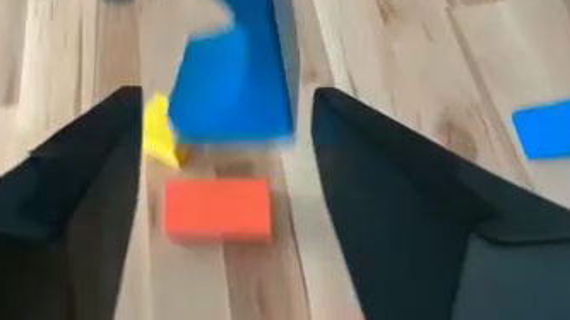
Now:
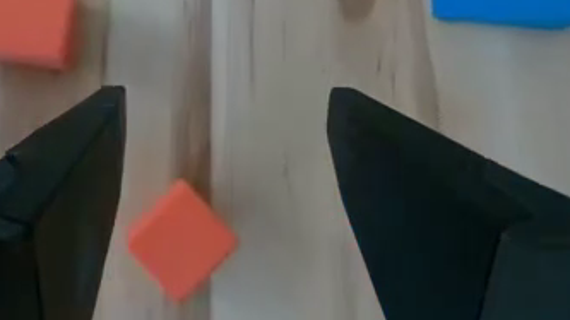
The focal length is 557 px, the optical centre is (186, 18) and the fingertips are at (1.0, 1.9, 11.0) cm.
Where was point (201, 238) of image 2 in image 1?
out of view
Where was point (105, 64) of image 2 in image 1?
[294, 234]
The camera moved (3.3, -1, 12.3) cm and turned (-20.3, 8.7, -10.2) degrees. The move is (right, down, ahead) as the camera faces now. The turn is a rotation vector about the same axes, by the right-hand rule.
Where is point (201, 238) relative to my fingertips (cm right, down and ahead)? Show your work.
In image 1: out of view, so can't triangulate
Depth ~ 19.4 cm
Right of the camera = (x - centre x) * depth / focal length = (201 - 186) * 19.4 / 557 = 0.5 cm
Down from the camera = (y - centre y) * depth / focal length = (238 - 18) * 19.4 / 557 = 7.7 cm
Offset = (right, down, depth) - fingertips = (0.5, 7.7, 19.4) - (1.0, 1.9, 11.0) = (-0.5, 5.8, 8.4) cm
Between the fingers? no
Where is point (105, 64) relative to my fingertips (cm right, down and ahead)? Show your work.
In image 1: (294, 234)
Lens distortion: small
Without the rotation = (294, 234) rotated by (20.3, -8.7, 10.2) degrees = (184, 33)
Parallax in x = 184 - 105 = 79 px
Pixels from centre = 184 - 186 = -2 px
Depth = (focal length * move right - pixels from centre * move ahead) / parallax = (557 * 3.3 - (-2) * 12.3) / 79 = (1838.1 - (-24.6)) / 79 = 1862.7 / 79 = 23.6 cm
Right of the camera = (x - centre x) * depth / focal length = (105 - 186) * 23.6 / 557 = -3.4 cm
Down from the camera = (y - centre y) * depth / focal length = (64 - 18) * 23.6 / 557 = 1.9 cm
Offset = (right, down, depth) - fingertips = (-3.4, 1.9, 23.6) - (1.0, 1.9, 11.0) = (-4.4, 0.0, 12.6) cm
Between the fingers? no
